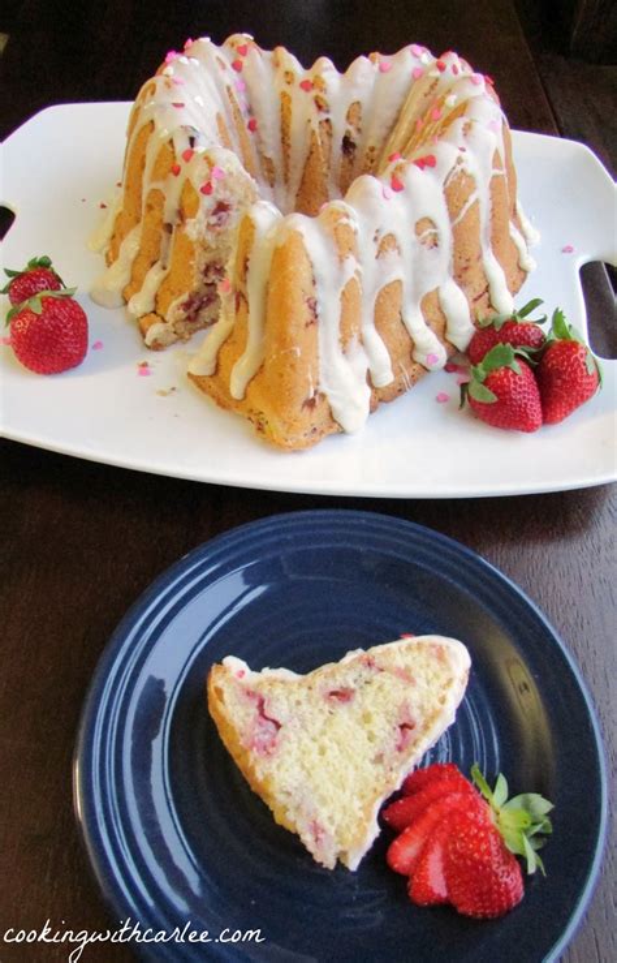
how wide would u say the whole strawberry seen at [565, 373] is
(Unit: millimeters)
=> about 31 mm
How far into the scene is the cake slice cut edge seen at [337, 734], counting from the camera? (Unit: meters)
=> about 0.538 m
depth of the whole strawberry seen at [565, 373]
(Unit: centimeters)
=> about 66.7 cm
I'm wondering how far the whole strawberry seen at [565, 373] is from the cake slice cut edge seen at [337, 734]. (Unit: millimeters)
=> about 230 mm
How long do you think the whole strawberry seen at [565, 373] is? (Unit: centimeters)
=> about 5.3 cm
